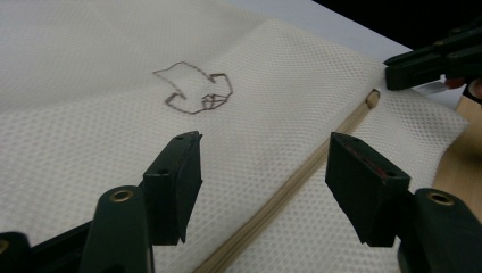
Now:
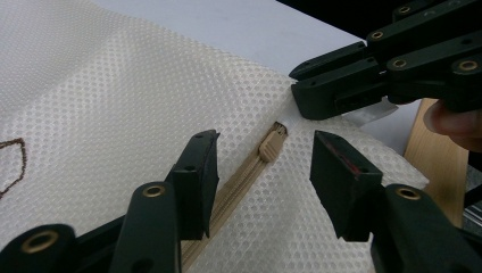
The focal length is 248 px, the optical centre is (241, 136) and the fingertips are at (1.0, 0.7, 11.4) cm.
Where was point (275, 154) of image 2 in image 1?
[375, 105]
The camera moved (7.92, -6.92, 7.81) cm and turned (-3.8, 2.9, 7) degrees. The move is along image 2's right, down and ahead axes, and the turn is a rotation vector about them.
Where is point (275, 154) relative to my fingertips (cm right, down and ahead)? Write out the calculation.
Same point in image 1: (375, 105)
Lens distortion: small
Corrected for the turn = (375, 105) rotated by (3.8, -2.9, -7) degrees = (355, 74)
Parallax in x = 355 - 275 = 80 px
Pixels from centre = 355 - 241 = 114 px
Depth = (focal length * move right - pixels from centre * move ahead) / parallax = (248 * 7.92 - 114 * 7.81) / 80 = (1964.16 - 890.34) / 80 = 1073.82 / 80 = 13.4 cm
Right of the camera = (x - centre x) * depth / focal length = (275 - 241) * 13.4 / 248 = 1.8 cm
Down from the camera = (y - centre y) * depth / focal length = (154 - 136) * 13.4 / 248 = 1.0 cm
Offset = (right, down, depth) - fingertips = (1.8, 1.0, 13.4) - (1.0, 0.7, 11.4) = (0.8, 0.3, 2.0) cm
Between the fingers? no
